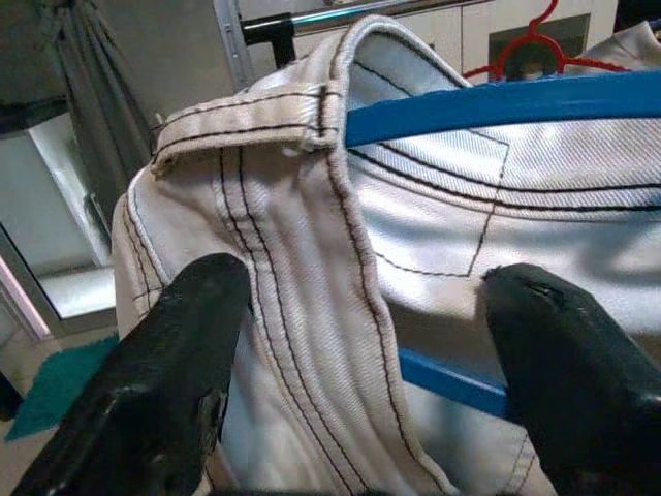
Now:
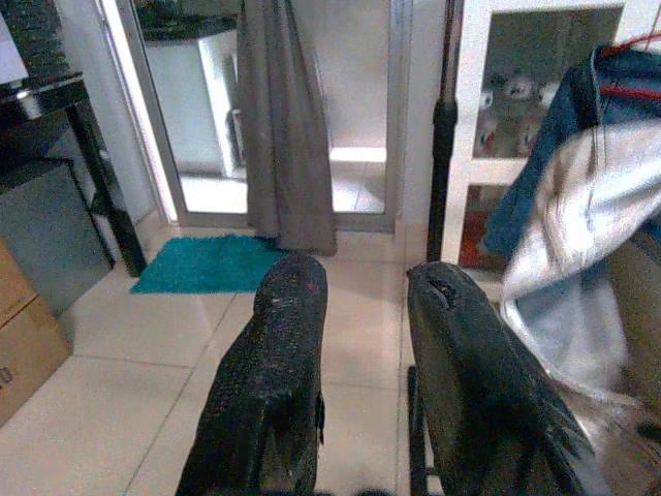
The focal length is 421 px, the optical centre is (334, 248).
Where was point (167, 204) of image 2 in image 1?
[34, 319]
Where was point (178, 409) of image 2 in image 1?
out of view
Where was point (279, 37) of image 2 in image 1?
[122, 115]
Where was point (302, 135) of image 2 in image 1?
hidden
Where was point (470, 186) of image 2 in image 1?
hidden
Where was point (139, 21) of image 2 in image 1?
out of view
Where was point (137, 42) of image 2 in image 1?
out of view
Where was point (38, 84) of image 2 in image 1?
out of view
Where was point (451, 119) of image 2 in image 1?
hidden
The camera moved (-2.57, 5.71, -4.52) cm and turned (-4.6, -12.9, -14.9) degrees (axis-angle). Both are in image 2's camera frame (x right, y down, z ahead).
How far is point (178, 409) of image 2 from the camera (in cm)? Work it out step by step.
In image 1: out of view, so can't triangulate
Depth by eye ≈ 96.9 cm
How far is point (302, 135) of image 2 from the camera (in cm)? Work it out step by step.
In image 1: hidden, so can't triangulate
Depth by eye ≈ 117.7 cm
